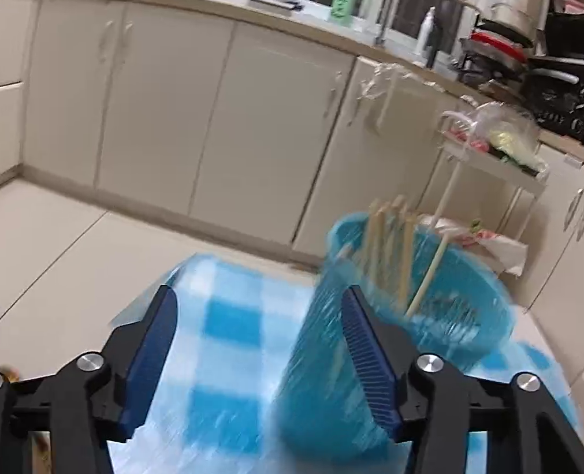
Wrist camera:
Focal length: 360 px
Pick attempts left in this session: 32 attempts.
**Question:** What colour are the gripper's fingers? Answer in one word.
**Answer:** Black

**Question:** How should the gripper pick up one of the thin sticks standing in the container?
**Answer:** Close the fingers gently around the upper part of one stick and lift it straight up.

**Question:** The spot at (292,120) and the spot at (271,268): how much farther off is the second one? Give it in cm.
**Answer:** The depth of the spot at (271,268) minus the depth of the spot at (292,120) comes out to 19.2 cm.

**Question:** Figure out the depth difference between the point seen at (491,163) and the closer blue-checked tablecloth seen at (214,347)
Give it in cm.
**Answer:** The additional distance from the camera to the point seen at (491,163), beyond the blue-checked tablecloth seen at (214,347), is 55.4 cm.

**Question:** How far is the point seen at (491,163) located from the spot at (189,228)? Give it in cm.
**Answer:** The direct distance between the point seen at (491,163) and the spot at (189,228) works out to 101.4 cm.

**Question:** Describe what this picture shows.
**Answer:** A two-fingered gripper is over a checked cloth with a teal container holding several sticks, in a room with pale cabinets and a cluttered counter behind.

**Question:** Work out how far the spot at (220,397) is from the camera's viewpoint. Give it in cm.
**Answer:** The distance between the lens and the spot at (220,397) is 26.8 cm.

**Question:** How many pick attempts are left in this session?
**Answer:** 32 attempts

